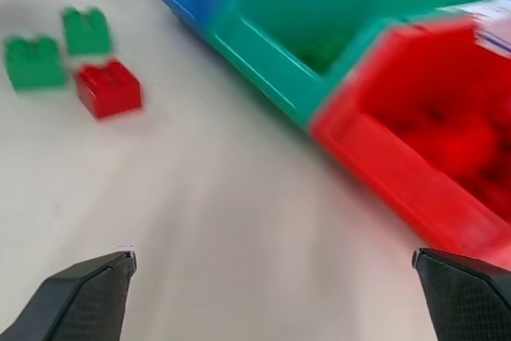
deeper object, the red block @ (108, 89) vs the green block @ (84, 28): the green block
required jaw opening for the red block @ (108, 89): 4.1 cm
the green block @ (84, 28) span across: 3.2 cm
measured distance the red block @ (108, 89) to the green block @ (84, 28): 8.3 cm
